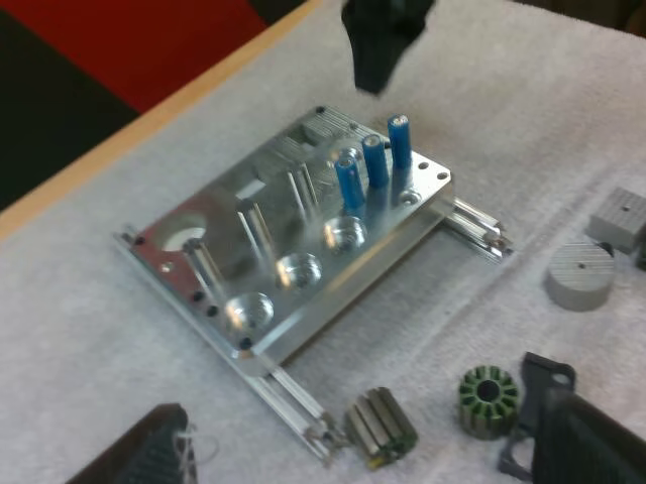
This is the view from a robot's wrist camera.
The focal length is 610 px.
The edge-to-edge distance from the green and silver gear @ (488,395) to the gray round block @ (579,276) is 9.2 centimeters.
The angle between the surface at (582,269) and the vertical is 87 deg.
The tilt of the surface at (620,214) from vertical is 89 deg.
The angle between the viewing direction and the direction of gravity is 42 deg.
